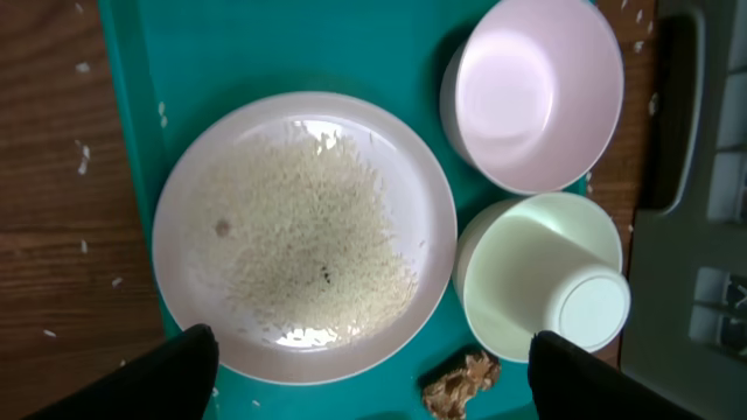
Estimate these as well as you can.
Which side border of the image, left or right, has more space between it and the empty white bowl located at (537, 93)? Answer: left
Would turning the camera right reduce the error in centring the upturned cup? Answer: yes
